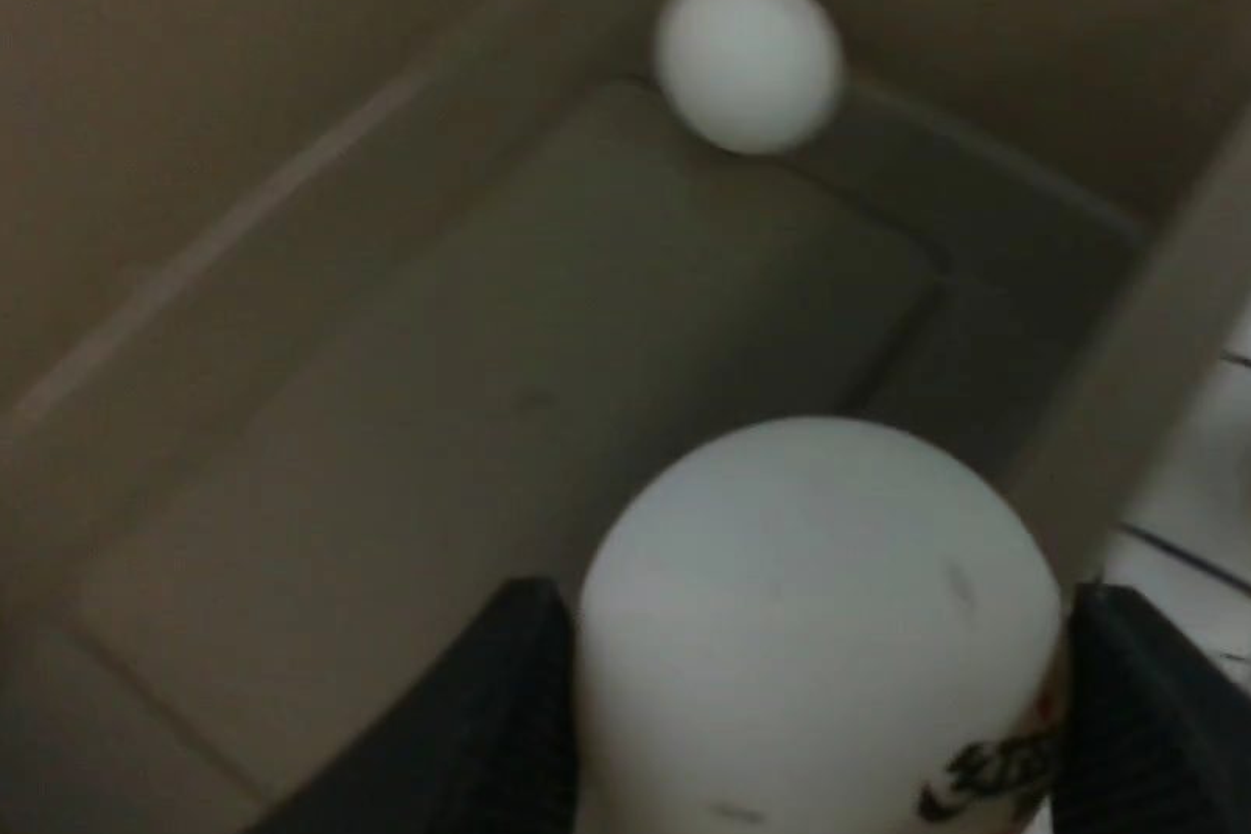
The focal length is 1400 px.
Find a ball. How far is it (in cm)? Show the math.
Position in the image: (746, 44)
Edges: (655, 61), (842, 61)
Size in pixels = 842 − 655 = 187 px
Physical size ≈ 4.3 cm
Distance = focal length × physical size ÷ size in pixels = 1400 × 4.3 ÷ 187 = 32.2 cm
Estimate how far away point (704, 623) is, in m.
0.10
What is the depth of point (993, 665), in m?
0.10
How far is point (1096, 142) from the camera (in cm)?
31.2
